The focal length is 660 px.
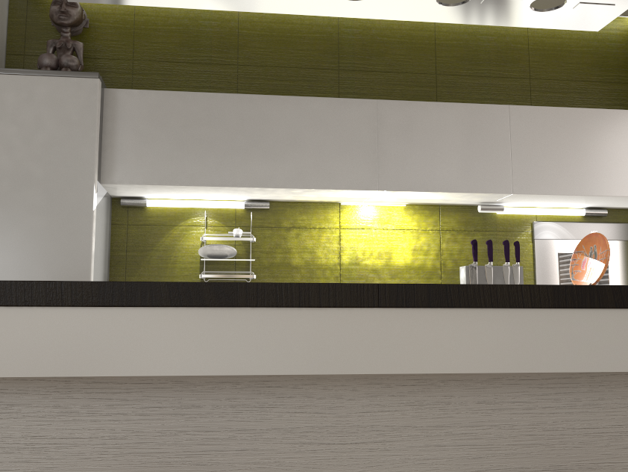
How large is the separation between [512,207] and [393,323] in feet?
7.28

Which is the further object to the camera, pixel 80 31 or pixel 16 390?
pixel 80 31

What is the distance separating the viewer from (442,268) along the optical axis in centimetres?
338

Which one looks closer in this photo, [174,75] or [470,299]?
[470,299]

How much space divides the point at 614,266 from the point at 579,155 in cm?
69

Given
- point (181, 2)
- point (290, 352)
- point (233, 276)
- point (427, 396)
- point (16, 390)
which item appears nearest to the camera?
point (290, 352)

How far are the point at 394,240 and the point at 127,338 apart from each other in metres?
2.15

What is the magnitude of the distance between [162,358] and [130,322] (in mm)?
103

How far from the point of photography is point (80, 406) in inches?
60.3

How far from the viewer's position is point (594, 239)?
208 cm

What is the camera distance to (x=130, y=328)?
1371mm

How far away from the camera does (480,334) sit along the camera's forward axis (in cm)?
148

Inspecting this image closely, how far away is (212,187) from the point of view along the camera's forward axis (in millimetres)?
2931

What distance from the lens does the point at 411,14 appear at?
6.71ft

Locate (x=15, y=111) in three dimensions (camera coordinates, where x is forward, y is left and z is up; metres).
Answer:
(2.70, 1.24, 0.51)

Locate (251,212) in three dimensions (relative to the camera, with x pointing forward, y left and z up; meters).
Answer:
(3.23, 0.30, 0.12)

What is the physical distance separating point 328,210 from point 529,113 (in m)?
1.07

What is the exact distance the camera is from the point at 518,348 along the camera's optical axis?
1.49m

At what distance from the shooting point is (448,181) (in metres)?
3.08

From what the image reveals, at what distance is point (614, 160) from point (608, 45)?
84cm

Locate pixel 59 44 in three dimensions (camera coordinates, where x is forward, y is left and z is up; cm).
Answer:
(306, 119, 90)

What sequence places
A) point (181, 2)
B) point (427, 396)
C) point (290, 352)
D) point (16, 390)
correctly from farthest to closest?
point (181, 2) > point (427, 396) > point (16, 390) > point (290, 352)
